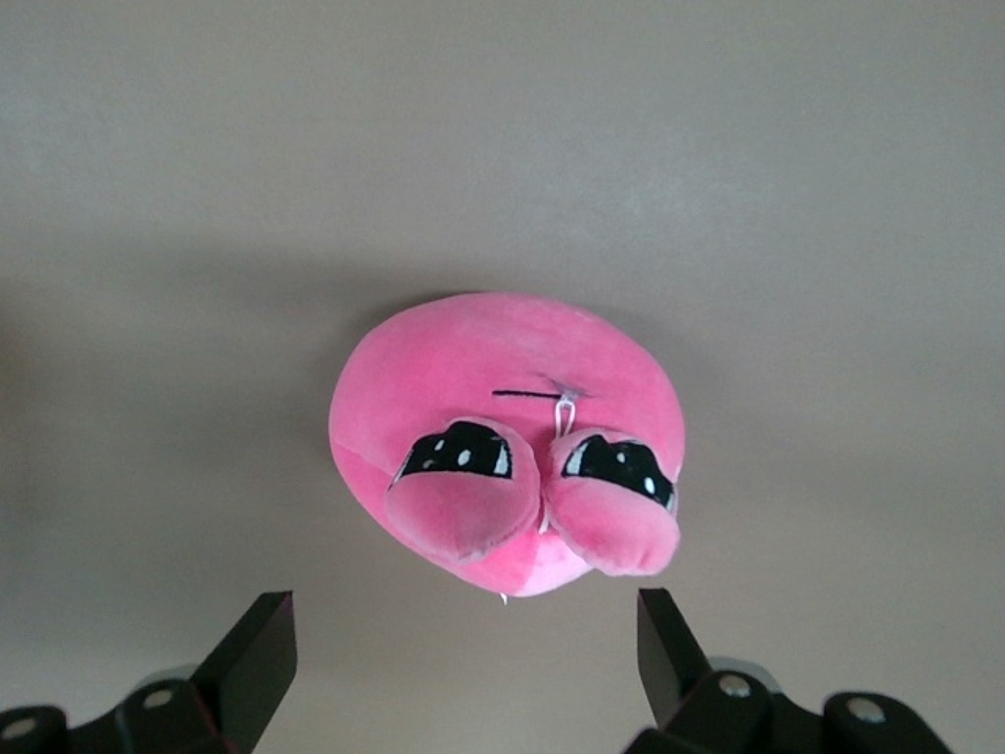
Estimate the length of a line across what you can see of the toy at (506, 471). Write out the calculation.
True span: about 14.7 cm
Endpoints: (506, 294), (506, 594)
Span in the image = 594 - 294 = 300 px
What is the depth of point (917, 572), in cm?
42.8
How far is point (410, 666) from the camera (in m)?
0.44
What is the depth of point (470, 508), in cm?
21.2
